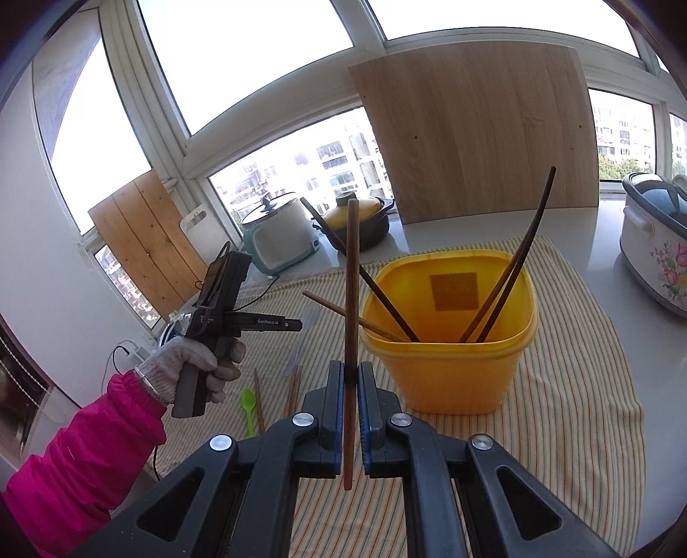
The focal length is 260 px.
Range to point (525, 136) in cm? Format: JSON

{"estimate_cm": 39.5}

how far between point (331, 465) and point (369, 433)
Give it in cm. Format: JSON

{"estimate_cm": 1.5}

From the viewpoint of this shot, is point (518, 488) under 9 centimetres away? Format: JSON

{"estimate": true}

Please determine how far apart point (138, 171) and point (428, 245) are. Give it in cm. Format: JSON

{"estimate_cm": 93.4}

